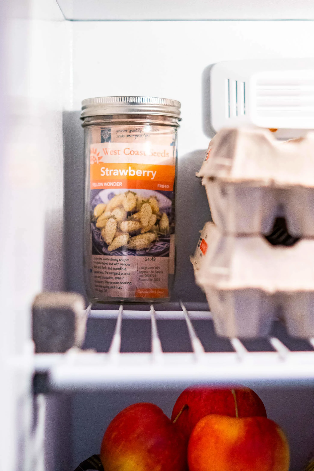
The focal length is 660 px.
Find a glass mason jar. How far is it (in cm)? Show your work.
Position in the image: (130, 197)
Edge pixels: (129, 300), (130, 96)
Size in the image = sqrt((130 - 129)^2 + (300 - 96)^2) = 204 px
Actual size ≈ 18.0 cm
Depth = focal length * actual size / size in the image = 660 * 18.0 / 204 = 58.2 cm
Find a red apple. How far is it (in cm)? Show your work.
Position in the image: (215, 405)
Edge pixels: (172, 410), (261, 400)
Size in the image = sqrt((261 - 172)^2 + (410 - 400)^2) = 90 px
Actual size ≈ 8.1 cm
Depth = focal length * actual size / size in the image = 660 * 8.1 / 90 = 59.4 cm
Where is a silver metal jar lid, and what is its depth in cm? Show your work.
Position in the image: (130, 106)
Edge pixels: (82, 106), (180, 106)
Size in the image = 180 - 82 = 98 px
Actual size ≈ 8.6 cm
Depth = focal length * actual size / size in the image = 660 * 8.6 / 98 = 57.9 cm
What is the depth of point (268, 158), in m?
0.470
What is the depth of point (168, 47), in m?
0.659
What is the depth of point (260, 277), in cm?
47.4
